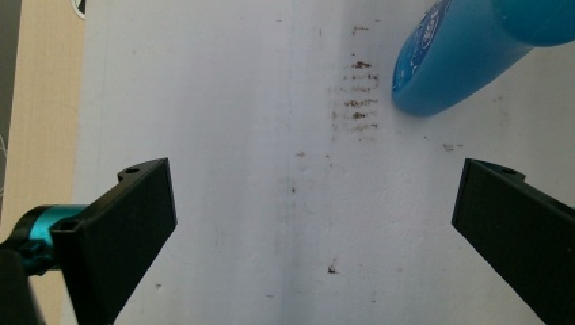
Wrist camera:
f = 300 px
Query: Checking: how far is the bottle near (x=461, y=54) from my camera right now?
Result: Roughly 15.2 centimeters.
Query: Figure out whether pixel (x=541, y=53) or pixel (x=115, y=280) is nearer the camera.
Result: Pixel (x=115, y=280) is nearer.
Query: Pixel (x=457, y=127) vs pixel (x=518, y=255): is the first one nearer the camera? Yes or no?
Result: no
